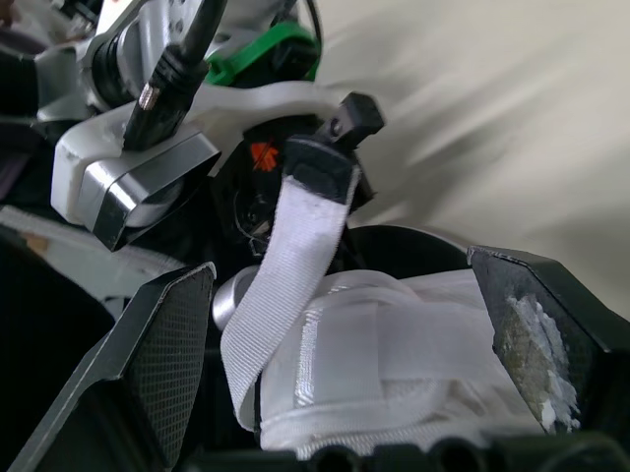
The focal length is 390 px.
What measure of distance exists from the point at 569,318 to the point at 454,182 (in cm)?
13.7

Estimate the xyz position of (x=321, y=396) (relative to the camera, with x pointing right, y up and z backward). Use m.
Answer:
(0.001, -0.046, -0.110)

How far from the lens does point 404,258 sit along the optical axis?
17.1 centimetres

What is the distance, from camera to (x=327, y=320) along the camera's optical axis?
0.128 metres

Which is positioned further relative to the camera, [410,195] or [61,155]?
[410,195]

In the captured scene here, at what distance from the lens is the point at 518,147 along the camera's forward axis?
0.179m

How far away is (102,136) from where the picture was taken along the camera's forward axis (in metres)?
0.119

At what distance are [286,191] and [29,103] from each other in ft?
0.722

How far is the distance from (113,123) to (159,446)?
9.9 cm

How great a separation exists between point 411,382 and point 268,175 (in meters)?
0.097

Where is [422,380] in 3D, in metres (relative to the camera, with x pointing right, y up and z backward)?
(0.029, -0.039, -0.104)

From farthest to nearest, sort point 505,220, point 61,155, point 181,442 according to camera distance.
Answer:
point 505,220, point 61,155, point 181,442

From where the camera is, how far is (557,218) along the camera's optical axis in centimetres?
15.7

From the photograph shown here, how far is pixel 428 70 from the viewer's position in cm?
23.1

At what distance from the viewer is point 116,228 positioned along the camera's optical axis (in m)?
0.124

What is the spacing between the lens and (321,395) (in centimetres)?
11.0

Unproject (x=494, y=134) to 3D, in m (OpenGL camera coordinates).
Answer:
(0.088, 0.052, -0.189)

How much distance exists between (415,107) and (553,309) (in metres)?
0.182

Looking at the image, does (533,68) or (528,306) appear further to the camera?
(533,68)

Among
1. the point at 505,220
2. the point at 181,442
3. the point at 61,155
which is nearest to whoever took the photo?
the point at 181,442

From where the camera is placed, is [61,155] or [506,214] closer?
[61,155]

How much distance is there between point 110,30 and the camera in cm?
24.6

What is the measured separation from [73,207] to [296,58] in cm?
10.2
